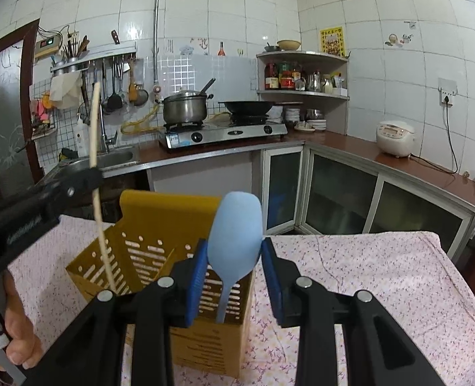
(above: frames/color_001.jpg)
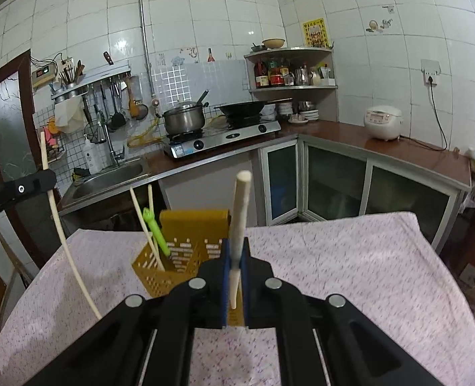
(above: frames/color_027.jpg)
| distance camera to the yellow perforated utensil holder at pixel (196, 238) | 11.7 in |
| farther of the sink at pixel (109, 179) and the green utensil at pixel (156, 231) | The sink |
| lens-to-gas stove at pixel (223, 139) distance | 43.8 in |
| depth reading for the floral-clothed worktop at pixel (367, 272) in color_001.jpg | 10.5 in |
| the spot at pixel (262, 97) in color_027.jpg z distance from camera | 65.6 in |
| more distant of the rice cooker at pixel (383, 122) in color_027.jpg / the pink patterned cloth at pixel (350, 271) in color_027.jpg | The rice cooker |
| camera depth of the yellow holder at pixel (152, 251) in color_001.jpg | 7.4 in |
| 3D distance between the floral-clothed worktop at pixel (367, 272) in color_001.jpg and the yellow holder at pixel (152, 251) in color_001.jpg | 12.2 in |
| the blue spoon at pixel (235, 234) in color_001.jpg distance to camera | 4.6 in |
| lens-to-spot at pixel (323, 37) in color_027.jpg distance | 49.6 in |
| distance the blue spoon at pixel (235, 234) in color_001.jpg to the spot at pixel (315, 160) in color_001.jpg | 47.2 in |
